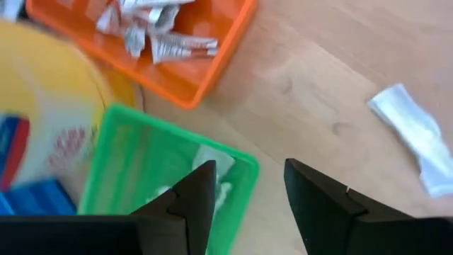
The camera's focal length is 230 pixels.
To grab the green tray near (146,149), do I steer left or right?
left

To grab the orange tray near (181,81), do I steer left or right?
left

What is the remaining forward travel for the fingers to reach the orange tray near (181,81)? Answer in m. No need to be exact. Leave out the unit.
0.11

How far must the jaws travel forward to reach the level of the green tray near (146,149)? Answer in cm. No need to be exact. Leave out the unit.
10

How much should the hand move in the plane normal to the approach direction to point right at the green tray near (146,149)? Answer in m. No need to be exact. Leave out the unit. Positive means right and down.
[-0.09, 0.04]

